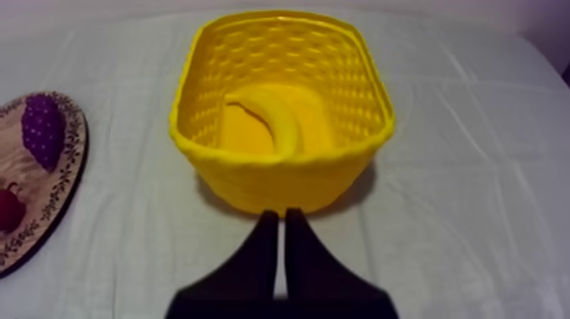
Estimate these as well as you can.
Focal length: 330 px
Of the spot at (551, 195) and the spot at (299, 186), the spot at (551, 195) is lower.
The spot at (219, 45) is eight centimetres above the tabletop.
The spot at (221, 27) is ten centimetres above the tabletop.
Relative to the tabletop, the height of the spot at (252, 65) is three centimetres.
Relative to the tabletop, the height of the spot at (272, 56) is four centimetres.
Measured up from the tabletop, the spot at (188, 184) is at zero centimetres.
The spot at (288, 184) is seven centimetres above the tabletop.
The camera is twenty-eight centimetres above the tabletop.
